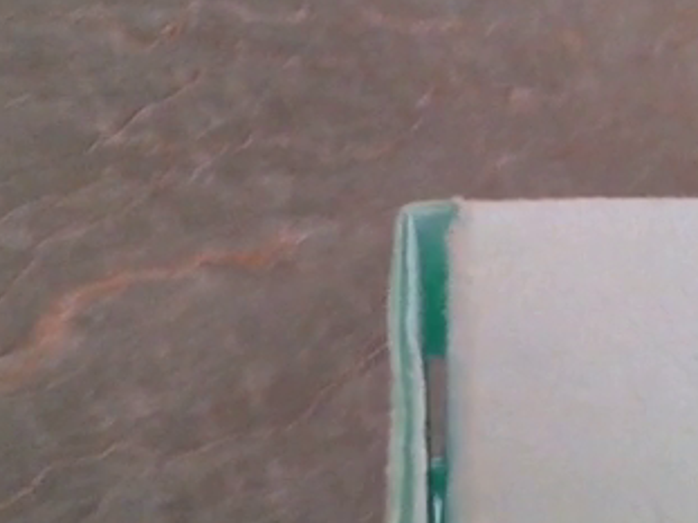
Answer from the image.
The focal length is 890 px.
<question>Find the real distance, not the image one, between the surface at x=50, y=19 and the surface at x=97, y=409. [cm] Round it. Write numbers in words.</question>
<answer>Thirteen centimetres</answer>
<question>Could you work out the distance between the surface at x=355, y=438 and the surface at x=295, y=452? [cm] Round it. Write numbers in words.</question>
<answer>Two centimetres</answer>
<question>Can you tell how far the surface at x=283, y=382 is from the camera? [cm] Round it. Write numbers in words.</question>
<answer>Twenty-five centimetres</answer>
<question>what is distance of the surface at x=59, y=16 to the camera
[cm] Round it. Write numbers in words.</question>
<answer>Twenty-nine centimetres</answer>
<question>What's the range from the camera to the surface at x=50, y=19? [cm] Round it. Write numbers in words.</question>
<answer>Twenty-nine centimetres</answer>
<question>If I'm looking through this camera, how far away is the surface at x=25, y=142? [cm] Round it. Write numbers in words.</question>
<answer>Twenty-six centimetres</answer>
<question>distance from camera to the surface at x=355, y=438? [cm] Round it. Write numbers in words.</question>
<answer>Twenty-five centimetres</answer>
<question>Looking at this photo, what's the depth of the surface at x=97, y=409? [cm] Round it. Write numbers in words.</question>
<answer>Twenty-two centimetres</answer>
